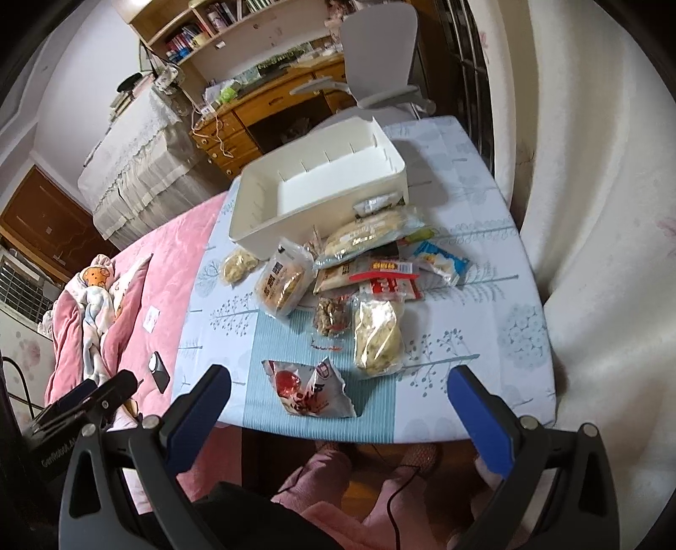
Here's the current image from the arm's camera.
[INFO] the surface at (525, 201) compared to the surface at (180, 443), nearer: The surface at (180, 443)
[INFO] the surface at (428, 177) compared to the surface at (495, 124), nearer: The surface at (495, 124)
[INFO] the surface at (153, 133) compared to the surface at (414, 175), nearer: The surface at (414, 175)
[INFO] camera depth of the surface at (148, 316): 81.6 centimetres
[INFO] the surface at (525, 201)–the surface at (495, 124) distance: 16.2 centimetres
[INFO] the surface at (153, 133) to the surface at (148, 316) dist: 126.6 centimetres
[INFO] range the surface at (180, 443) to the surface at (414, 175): 51.1 centimetres
